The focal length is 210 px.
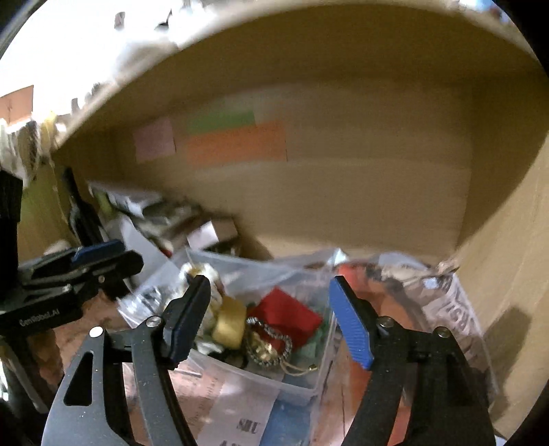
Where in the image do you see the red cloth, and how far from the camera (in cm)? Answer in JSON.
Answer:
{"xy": [287, 317], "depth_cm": 23.7}

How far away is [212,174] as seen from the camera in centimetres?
38.9

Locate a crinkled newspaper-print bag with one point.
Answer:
[450, 308]

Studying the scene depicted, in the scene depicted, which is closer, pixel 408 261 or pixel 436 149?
pixel 436 149

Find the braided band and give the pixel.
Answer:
(269, 343)

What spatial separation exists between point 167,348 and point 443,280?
1.384 ft

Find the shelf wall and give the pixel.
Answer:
[508, 240]

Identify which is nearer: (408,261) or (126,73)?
(126,73)

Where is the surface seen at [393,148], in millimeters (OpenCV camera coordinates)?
(181, -115, 255)

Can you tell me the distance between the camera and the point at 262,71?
8.05 inches

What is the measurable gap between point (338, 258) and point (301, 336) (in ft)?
0.60

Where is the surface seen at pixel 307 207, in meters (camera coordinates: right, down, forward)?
(0.065, -0.034, 0.351)

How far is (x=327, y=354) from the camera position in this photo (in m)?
0.16

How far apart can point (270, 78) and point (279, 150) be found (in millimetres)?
117

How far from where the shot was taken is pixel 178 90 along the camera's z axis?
21.7cm

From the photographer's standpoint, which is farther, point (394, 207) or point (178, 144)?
point (178, 144)

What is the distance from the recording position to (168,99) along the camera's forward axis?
0.25 metres

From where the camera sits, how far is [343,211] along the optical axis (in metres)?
0.33

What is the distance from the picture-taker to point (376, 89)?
22.3 centimetres

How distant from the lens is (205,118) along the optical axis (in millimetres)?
338

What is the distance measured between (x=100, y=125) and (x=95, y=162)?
0.22 metres
